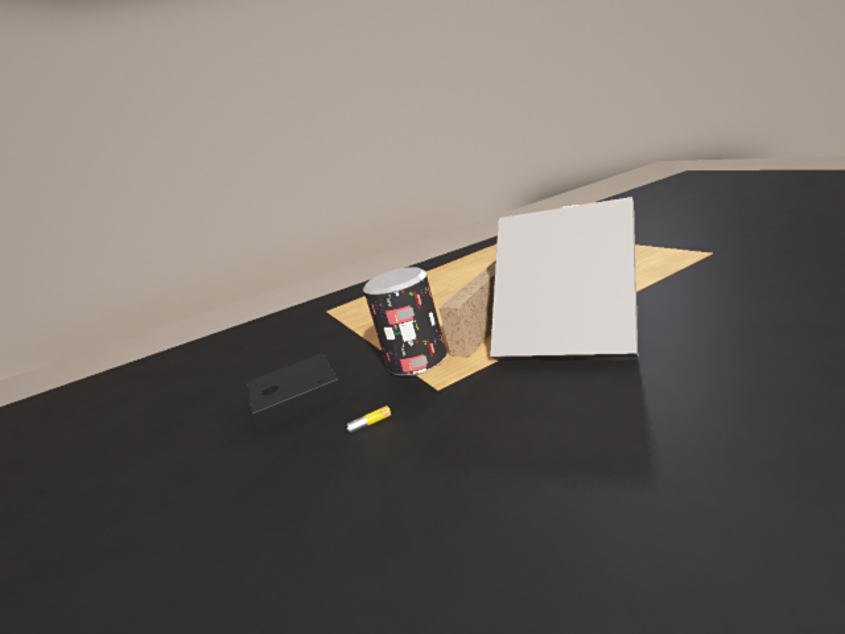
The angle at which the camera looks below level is 20°.
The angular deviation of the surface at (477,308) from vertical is 0°.
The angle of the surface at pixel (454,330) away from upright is 0°.
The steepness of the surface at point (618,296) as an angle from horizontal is 47°.
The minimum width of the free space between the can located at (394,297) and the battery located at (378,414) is 6.8 centimetres.
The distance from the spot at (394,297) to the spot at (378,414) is 12.4 centimetres.
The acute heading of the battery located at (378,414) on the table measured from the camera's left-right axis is 24°.
